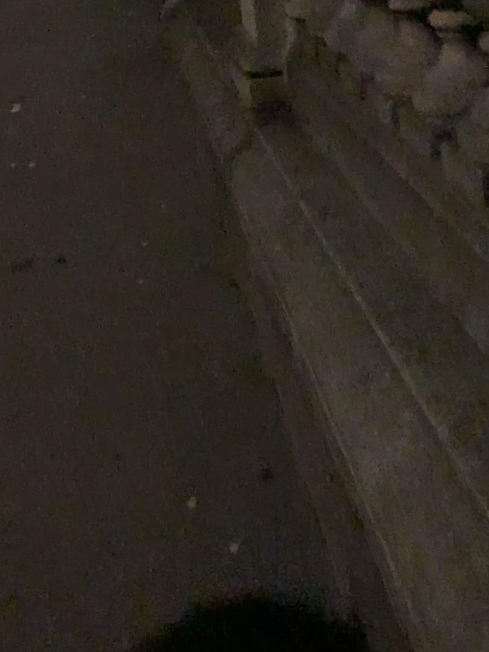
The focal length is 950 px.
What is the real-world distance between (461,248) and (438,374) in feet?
0.70

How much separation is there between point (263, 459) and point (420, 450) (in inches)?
35.3

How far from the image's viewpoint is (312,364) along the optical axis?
5.82 ft

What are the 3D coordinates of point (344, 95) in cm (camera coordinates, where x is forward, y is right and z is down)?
(226, 24, -55)

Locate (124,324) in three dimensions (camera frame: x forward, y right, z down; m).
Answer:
(2.81, -0.35, 0.00)

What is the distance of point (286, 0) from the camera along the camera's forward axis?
2.68 metres

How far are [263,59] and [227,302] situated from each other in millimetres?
737

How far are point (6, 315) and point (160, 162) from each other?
125 centimetres

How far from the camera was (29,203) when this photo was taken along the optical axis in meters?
3.78

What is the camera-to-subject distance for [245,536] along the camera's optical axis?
1.97 m

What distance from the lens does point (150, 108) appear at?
463 centimetres

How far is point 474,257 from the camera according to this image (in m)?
1.43

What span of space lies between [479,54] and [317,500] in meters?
0.90

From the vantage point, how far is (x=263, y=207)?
2459 mm

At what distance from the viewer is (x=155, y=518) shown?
2059mm

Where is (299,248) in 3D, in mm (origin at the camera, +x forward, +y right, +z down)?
(2089, 121, -171)

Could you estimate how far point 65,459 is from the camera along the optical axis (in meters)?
2.28
